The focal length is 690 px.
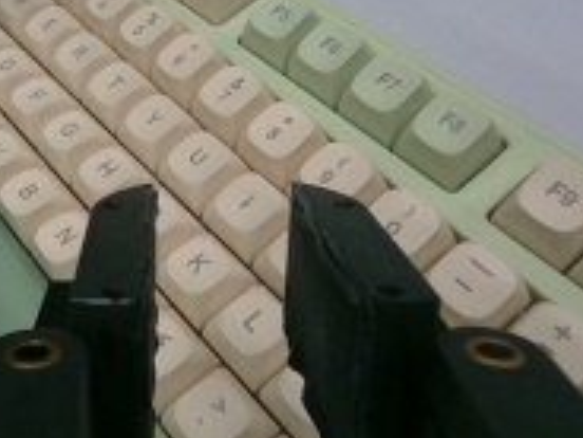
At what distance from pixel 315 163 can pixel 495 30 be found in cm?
10.7

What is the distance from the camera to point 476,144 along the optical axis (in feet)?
0.538

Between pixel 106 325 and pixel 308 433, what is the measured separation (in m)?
0.073

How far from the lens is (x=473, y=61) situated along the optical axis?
230 millimetres

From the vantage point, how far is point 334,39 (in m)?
0.183

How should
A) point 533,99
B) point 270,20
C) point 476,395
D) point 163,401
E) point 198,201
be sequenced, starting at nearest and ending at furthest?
1. point 476,395
2. point 163,401
3. point 198,201
4. point 270,20
5. point 533,99

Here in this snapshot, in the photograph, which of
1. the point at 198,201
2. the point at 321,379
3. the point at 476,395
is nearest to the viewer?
the point at 476,395

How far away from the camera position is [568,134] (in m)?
0.212

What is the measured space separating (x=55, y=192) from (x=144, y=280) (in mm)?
103

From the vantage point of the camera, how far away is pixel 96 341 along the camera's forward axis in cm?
7.2

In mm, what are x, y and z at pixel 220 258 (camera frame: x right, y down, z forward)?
(-16, 9, 156)

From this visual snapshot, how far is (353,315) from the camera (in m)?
0.077

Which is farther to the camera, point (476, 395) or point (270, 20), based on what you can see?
point (270, 20)

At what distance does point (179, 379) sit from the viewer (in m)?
0.141

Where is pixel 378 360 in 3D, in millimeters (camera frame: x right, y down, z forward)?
(9, 15, 75)

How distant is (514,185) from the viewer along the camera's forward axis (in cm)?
16.6

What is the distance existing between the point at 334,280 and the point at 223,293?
7.3 cm

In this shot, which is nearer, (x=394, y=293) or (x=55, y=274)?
(x=394, y=293)

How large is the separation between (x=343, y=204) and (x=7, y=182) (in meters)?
0.108

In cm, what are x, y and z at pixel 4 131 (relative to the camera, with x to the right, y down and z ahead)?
(-8.0, -2.4, 18.1)

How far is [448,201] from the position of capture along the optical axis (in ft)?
0.543

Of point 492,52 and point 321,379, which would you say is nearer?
point 321,379

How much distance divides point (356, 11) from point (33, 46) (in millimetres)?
113
